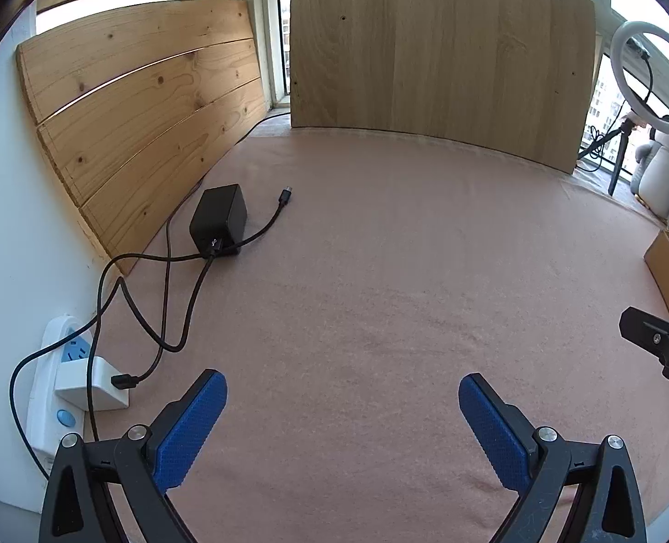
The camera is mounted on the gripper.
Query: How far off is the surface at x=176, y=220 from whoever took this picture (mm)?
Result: 295 millimeters from the camera.
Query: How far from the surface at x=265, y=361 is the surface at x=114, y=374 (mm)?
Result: approx 119 millimeters
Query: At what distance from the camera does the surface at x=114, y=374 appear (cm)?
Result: Depth: 14.8 centimeters.
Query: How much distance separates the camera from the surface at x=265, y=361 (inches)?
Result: Its depth is about 7.2 inches.
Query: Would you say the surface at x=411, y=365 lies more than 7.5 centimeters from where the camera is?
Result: yes
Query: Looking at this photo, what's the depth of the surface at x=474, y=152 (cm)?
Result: Somewhere near 39.6 centimeters.
